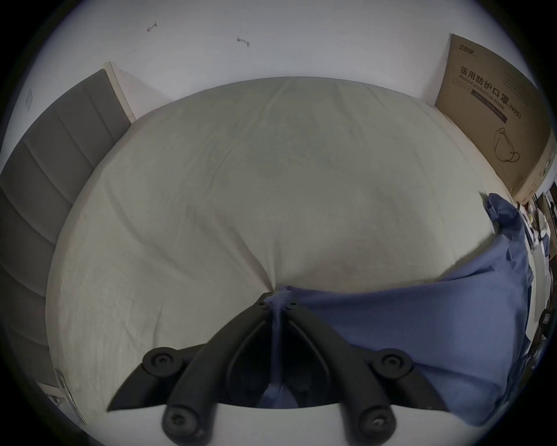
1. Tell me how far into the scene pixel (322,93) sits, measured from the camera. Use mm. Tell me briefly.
It's 319 mm away.
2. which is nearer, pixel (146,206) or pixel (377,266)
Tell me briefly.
Pixel (377,266), by the look of it.
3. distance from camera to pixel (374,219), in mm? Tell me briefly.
The depth is 137 mm.
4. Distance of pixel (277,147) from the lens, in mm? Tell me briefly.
The camera is 196 mm from pixel (277,147).
